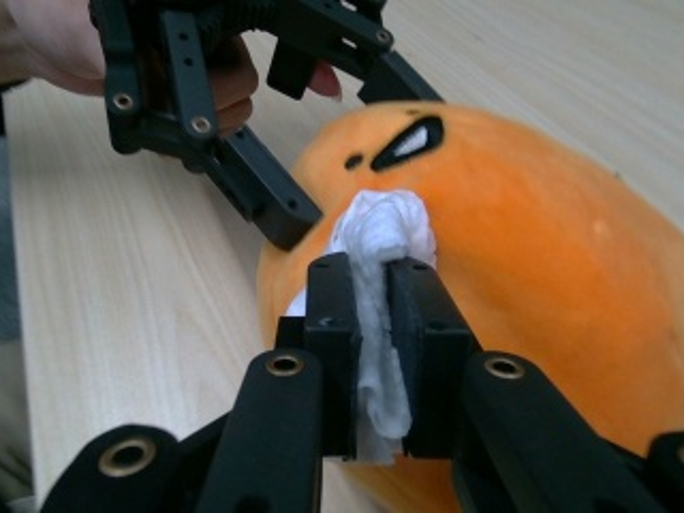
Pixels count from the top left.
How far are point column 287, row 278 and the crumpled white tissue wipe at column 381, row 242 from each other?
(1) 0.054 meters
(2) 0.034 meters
2
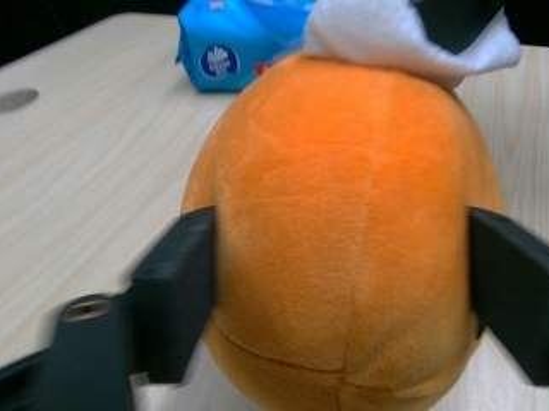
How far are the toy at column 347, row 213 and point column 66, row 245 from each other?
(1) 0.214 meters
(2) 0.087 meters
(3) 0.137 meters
1
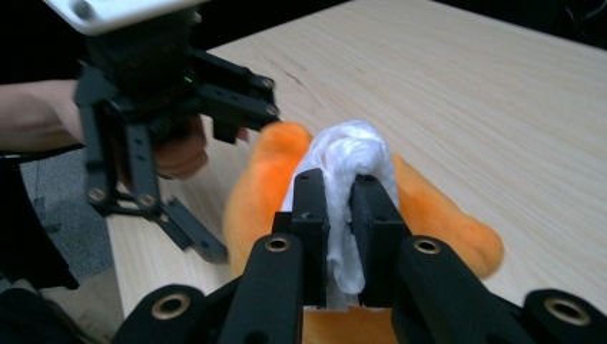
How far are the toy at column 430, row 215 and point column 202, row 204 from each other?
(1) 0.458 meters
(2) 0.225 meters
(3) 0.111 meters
2
